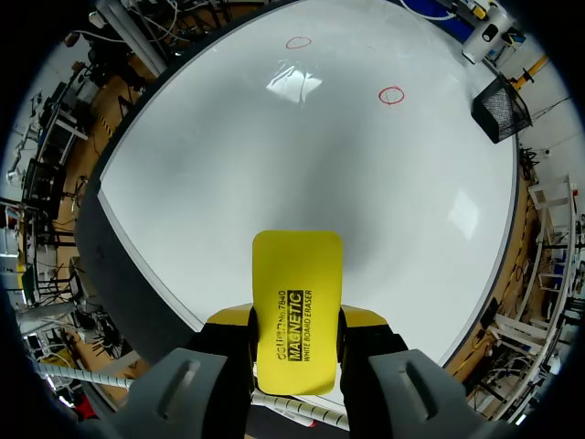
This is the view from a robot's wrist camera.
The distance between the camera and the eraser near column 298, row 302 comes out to 86 mm.
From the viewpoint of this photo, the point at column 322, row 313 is 85 mm away.
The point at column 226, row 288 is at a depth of 168 mm.
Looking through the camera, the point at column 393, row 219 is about 168 mm away.
